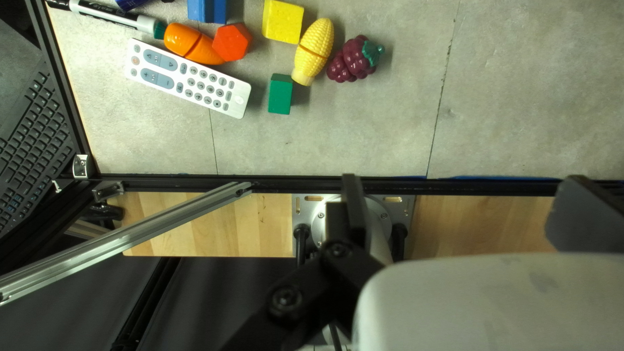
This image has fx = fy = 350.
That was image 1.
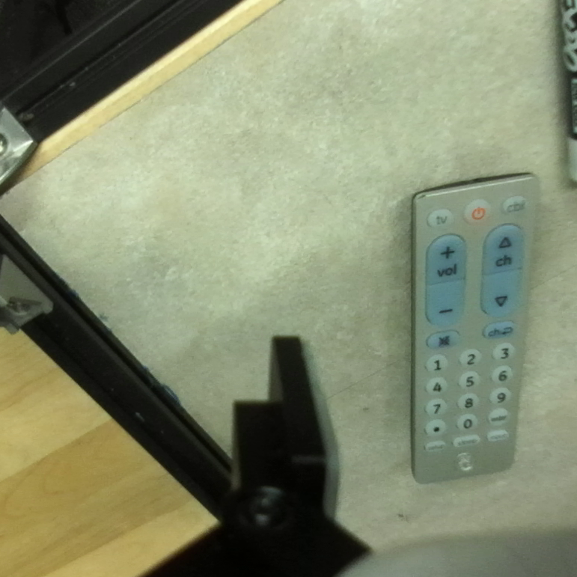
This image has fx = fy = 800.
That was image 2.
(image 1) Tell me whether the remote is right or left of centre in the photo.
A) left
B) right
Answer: A
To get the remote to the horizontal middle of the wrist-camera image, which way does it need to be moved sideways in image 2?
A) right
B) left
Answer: B
